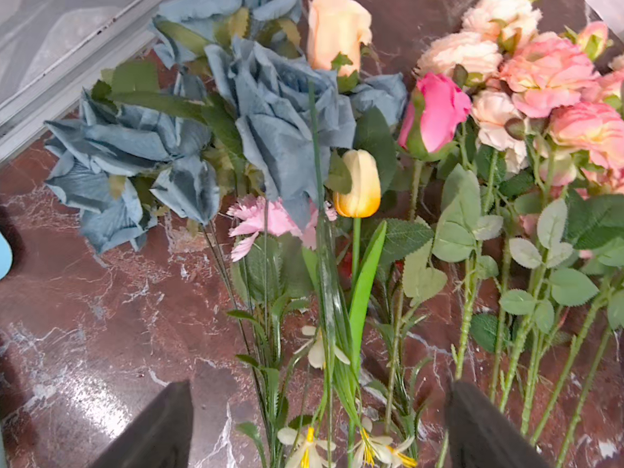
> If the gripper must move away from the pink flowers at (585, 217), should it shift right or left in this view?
Left.
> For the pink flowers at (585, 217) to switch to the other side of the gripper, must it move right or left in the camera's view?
Left.
